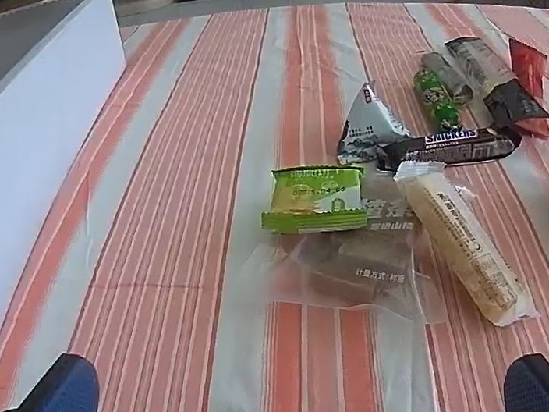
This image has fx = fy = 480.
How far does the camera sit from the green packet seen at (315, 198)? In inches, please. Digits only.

10.6

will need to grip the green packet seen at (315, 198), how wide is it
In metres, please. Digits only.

0.051

